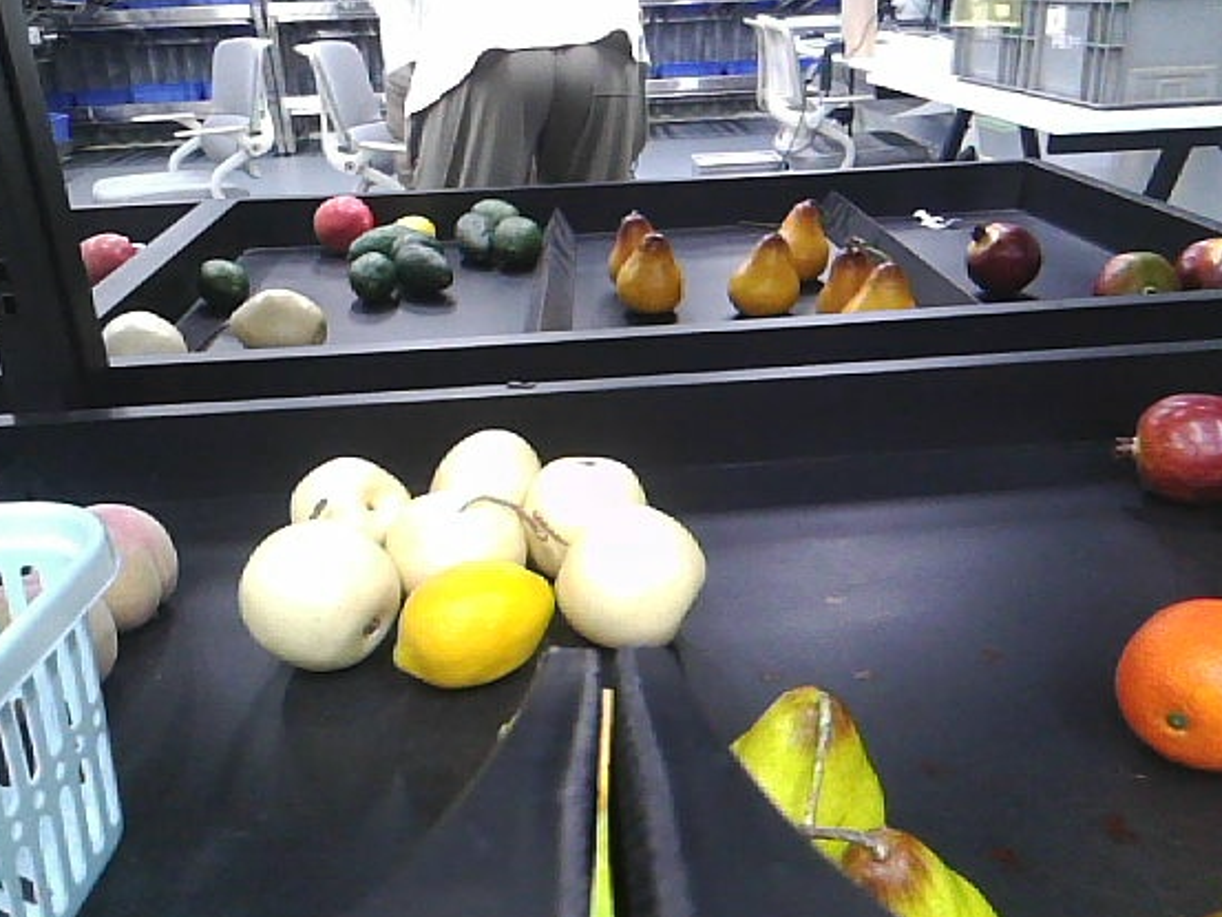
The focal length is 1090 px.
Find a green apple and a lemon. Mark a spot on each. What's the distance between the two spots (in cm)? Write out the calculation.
Green apple: at (321, 588), depth ≈ 58.9 cm
Lemon: at (473, 622), depth ≈ 57.7 cm
Gap in the image plane ≈ 8.5 cm
Depth gap = 58.9 − 57.7 = 1.2 cm
Total distance = √(gap in the image plane² + depth gap²) = √(8.5² + 1.2²) = 8.6 cm
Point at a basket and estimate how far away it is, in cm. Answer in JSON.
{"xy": [16, 805], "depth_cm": 39.8}
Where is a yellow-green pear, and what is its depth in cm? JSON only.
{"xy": [807, 754], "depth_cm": 42.6}
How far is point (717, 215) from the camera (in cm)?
161.4
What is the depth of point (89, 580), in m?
0.43
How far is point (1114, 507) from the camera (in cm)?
77.0
